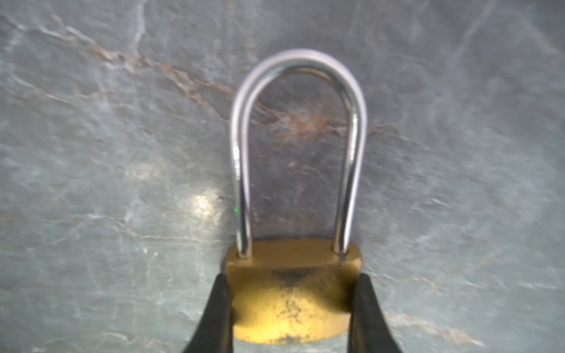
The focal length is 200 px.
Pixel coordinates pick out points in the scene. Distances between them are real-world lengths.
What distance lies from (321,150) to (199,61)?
53 millimetres

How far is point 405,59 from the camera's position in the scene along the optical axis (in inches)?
2.85

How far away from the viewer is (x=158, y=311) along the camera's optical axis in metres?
0.10

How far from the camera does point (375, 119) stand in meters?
0.08

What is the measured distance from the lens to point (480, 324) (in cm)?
12.7

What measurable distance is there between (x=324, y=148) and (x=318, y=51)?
3.3cm

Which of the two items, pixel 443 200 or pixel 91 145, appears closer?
pixel 91 145

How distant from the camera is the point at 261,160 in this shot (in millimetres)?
81

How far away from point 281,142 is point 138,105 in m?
0.05

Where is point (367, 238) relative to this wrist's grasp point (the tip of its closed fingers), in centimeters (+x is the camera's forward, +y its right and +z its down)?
(0.3, 4.1, -2.2)

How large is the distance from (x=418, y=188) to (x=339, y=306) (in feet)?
0.20

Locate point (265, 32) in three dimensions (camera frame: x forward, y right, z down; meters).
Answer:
(0.066, -0.007, -0.044)

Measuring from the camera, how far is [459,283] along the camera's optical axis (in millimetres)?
113

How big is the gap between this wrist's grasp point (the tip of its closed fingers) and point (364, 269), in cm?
4.3

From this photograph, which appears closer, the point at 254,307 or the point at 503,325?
the point at 254,307

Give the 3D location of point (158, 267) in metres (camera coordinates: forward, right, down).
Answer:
(0.093, -0.060, 0.041)

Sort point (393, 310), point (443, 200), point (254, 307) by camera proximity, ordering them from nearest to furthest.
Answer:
point (254, 307), point (443, 200), point (393, 310)

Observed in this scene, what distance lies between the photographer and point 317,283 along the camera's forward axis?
82 millimetres

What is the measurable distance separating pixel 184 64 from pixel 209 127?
2.1 cm

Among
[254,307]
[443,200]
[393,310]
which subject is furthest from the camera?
[393,310]

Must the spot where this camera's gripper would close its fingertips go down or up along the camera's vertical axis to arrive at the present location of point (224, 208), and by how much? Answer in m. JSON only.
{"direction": "up", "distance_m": 0.037}

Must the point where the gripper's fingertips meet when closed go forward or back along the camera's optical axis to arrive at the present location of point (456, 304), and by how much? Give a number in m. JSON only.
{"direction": "forward", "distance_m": 0.024}

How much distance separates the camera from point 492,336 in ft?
0.43

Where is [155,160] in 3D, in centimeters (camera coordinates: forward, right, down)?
(7.7, -5.1, -0.5)

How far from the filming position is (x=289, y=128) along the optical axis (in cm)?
7.7
